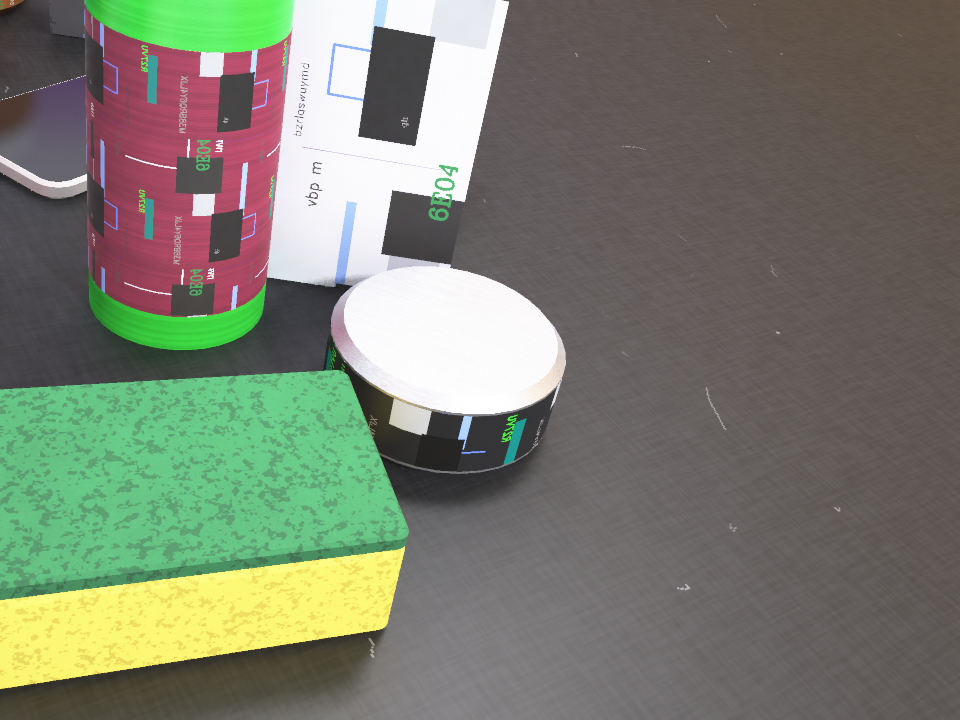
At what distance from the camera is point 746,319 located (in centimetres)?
49.5

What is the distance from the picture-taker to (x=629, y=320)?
18.66 inches

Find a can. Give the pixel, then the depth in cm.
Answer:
(447,367), 36.1 cm

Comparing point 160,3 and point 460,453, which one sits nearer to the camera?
point 160,3

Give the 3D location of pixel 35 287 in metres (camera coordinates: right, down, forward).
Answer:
(-0.168, -0.027, 0.407)

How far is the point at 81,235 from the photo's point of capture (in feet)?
1.44

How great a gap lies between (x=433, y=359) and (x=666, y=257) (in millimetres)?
201

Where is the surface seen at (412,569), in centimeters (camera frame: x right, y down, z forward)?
(-2.1, 6.5, 33.4)

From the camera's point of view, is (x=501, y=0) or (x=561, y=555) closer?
(x=561, y=555)

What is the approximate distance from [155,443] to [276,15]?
0.460 ft

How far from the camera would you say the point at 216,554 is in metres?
0.27

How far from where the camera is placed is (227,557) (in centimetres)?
27.1

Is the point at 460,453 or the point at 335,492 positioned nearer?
the point at 335,492

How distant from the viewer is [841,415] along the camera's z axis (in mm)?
449

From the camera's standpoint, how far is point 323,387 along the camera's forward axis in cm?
33.1

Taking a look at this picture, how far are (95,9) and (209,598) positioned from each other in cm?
18.4

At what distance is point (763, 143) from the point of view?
2.192 feet

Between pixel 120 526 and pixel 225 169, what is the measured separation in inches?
5.34
